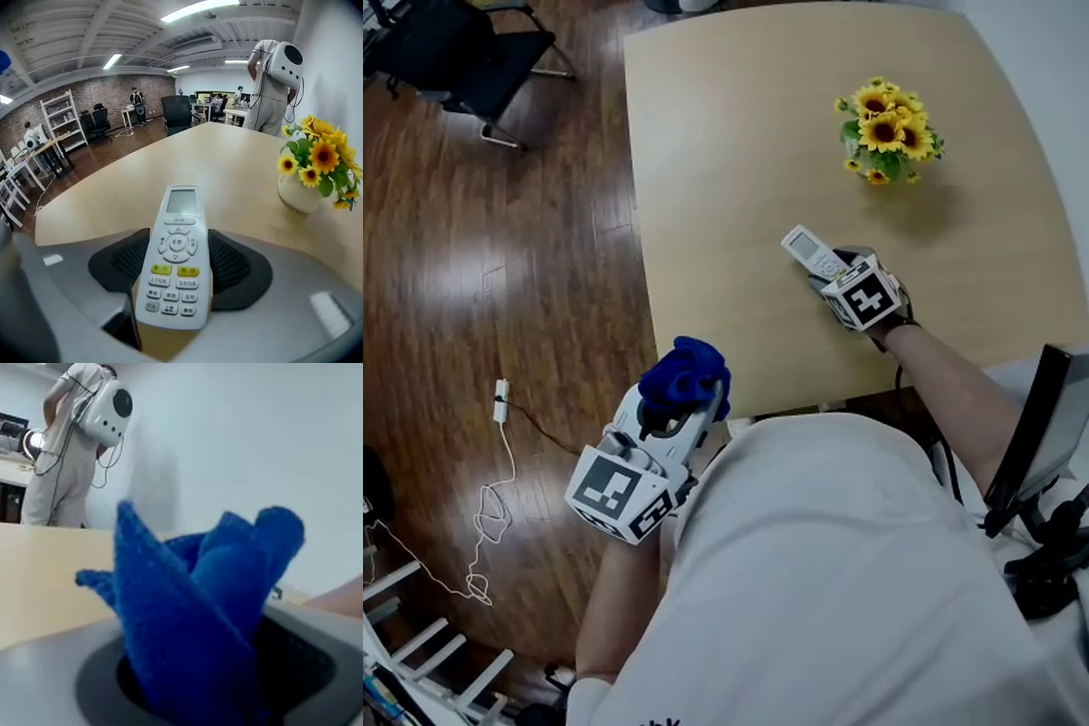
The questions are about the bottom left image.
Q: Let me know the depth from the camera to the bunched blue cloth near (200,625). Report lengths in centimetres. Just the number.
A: 7.2
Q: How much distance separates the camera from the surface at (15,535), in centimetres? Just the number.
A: 72.5
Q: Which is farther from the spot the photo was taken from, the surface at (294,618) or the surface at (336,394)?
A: surface at (336,394)
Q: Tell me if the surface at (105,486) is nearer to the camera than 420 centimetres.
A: yes
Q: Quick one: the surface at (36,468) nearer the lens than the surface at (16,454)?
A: yes
